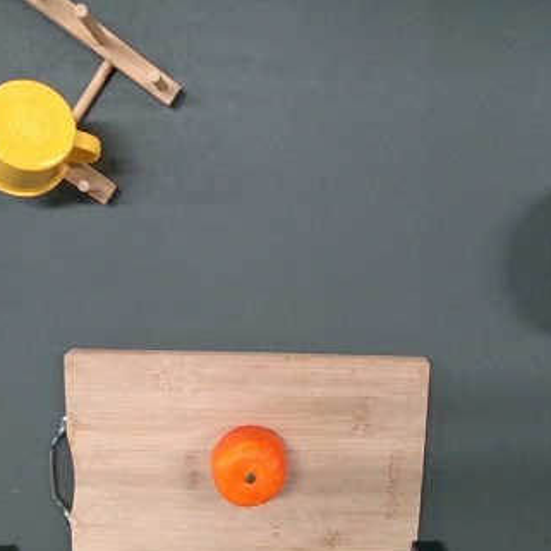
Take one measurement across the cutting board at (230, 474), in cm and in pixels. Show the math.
True span ~ 32.4 cm
Endpoints: (73, 471), (420, 478)
Span in the image = sqrt((420 - 73)**2 + (478 - 471)**2) = 347 px
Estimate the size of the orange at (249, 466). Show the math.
True span ~ 6.7 cm
Endpoints: (249, 426), (249, 505)
Span in the image = 505 - 426 = 79 px
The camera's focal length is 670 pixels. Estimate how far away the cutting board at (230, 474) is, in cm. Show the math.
Distance = focal length * true span / span in the image = 670 * 32.4 / 347 = 62.6 cm
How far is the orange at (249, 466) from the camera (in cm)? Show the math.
Distance = focal length * true span / span in the image = 670 * 6.7 / 79 = 56.8 cm
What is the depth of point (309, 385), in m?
0.603
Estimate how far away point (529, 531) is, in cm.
63.5
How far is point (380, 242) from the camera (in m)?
0.591
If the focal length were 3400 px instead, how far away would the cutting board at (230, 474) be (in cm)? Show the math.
Distance = focal length * true span / span in the image = 3400 * 32.4 / 347 = 317.5 cm
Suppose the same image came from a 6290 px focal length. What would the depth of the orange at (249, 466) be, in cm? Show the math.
Distance = focal length * true span / span in the image = 6290 * 6.7 / 79 = 533.5 cm
